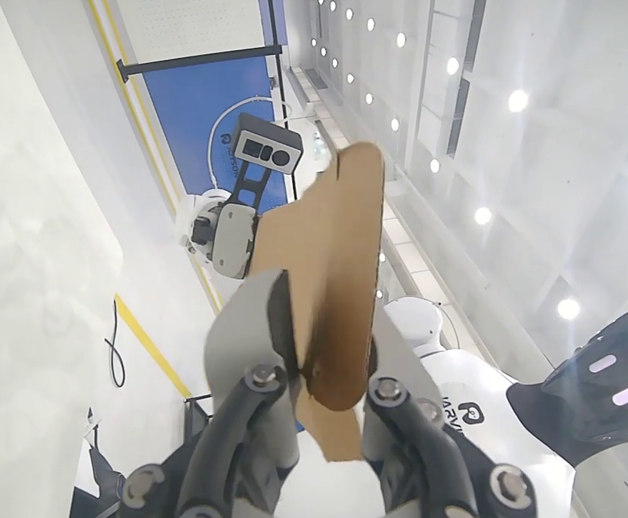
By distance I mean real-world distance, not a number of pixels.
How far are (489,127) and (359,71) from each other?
10.716 feet

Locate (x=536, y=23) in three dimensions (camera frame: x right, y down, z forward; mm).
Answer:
(2201, -2344, 3431)

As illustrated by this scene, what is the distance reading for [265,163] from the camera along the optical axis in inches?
14.17

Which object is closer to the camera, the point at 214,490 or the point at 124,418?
the point at 214,490

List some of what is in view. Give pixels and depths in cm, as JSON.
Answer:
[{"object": "cardboard", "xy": [330, 301], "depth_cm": 10.8}]

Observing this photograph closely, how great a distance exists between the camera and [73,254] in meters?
0.532

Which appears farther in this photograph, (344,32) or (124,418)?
(344,32)

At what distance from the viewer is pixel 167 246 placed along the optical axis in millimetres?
2885

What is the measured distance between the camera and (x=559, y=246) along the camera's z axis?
11.788 ft

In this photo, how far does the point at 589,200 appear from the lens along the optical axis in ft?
10.569

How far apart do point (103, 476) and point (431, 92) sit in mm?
5774

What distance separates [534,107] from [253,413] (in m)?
4.567

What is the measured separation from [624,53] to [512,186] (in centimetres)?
158.2

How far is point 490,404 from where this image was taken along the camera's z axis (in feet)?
1.426

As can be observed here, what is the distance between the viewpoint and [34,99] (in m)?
0.510

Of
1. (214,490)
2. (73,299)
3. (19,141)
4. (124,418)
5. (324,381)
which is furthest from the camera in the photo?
(124,418)

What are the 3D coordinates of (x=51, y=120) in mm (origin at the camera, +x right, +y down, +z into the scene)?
(-399, -211, 546)

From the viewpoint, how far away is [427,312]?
0.639 m
